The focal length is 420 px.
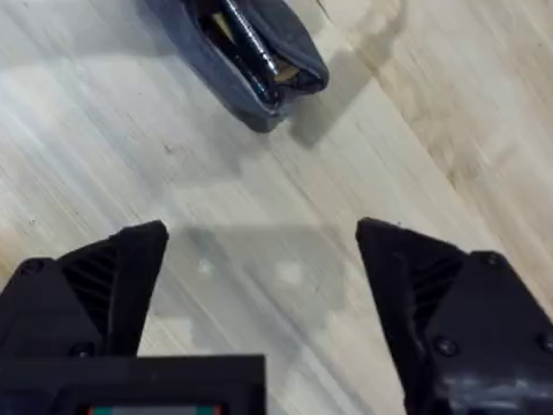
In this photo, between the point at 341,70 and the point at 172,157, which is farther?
the point at 341,70

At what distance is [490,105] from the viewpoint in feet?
1.51

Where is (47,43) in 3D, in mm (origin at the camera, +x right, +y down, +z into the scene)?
(-210, -151, 376)

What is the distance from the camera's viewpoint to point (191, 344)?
40.9cm

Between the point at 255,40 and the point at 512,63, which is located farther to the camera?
the point at 512,63

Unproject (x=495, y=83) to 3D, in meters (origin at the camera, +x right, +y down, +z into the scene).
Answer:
(0.236, -0.134, 0.462)

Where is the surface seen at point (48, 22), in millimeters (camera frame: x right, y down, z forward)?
(-209, -170, 376)

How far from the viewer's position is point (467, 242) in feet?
1.51

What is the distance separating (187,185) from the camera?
0.40m

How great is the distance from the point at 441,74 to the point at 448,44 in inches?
1.30

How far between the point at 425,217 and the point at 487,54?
0.19 m

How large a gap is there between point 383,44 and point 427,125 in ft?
0.32

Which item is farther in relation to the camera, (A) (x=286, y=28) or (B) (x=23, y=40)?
(B) (x=23, y=40)

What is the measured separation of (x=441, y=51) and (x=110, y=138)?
1.150ft

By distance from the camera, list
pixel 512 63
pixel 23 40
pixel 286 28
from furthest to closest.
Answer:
pixel 512 63 > pixel 23 40 > pixel 286 28

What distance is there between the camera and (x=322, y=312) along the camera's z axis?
43.3 cm

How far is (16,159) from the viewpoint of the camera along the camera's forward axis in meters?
0.37

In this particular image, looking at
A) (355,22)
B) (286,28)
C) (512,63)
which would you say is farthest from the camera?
(512,63)

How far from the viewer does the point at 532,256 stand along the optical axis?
0.48 metres

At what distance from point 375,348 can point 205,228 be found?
0.22 meters

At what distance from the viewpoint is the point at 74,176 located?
0.38 meters

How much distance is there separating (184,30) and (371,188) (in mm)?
236

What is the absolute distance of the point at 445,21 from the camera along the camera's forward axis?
449mm
